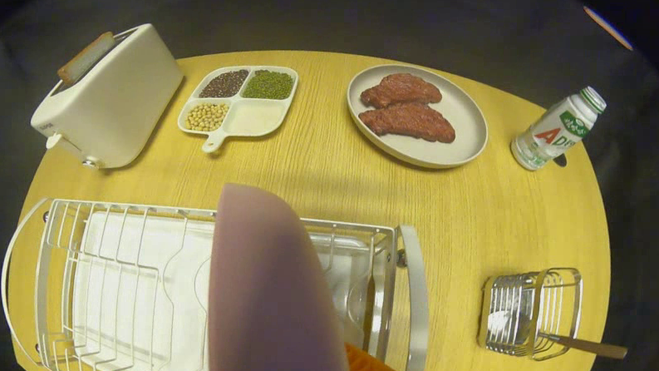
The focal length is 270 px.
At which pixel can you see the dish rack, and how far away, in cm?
[120, 296], 22.3 cm

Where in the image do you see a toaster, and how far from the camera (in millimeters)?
(109, 100), 228 millimeters

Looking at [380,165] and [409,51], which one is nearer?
[380,165]

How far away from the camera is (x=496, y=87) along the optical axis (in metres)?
0.441

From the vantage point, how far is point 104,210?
0.885ft

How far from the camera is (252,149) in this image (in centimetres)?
32.9

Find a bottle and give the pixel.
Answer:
(558,128)

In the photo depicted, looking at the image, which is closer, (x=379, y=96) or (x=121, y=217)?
(x=121, y=217)

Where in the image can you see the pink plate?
(270, 328)

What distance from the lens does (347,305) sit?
235mm

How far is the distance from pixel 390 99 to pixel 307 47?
21.9 centimetres

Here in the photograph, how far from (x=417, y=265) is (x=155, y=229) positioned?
0.275 meters

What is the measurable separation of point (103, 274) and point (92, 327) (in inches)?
3.42

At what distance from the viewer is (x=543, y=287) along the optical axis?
0.162m

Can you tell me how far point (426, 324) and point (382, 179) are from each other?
212 millimetres

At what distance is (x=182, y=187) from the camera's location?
0.983 ft

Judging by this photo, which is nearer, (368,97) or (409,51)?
(368,97)

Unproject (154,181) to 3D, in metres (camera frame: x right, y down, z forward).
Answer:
(-0.225, -0.017, 0.303)

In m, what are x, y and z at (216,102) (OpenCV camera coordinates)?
(-0.156, -0.143, 0.352)

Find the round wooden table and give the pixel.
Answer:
(503, 213)

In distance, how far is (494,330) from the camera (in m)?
0.203

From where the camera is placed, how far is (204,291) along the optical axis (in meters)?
0.237

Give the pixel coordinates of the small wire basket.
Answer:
[533, 312]
